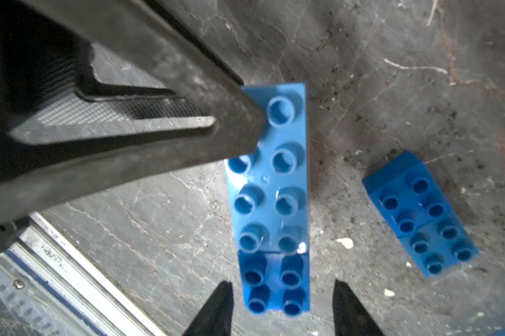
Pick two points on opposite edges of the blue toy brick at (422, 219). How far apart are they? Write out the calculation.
Actual span ≈ 6.7 cm
Opposite edges: (386, 165), (453, 265)
Apparent span = sqrt((453 - 386)^2 + (265 - 165)^2) = 120 px
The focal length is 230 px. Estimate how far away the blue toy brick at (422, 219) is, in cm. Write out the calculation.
Depth = focal length * actual span / apparent span = 230 * 6.7 / 120 = 12.8 cm
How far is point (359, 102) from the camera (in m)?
0.127
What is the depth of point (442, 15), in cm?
10.9
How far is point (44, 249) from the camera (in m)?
0.201
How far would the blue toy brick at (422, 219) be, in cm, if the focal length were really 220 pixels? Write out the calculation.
Depth = focal length * actual span / apparent span = 220 * 6.7 / 120 = 12.3 cm
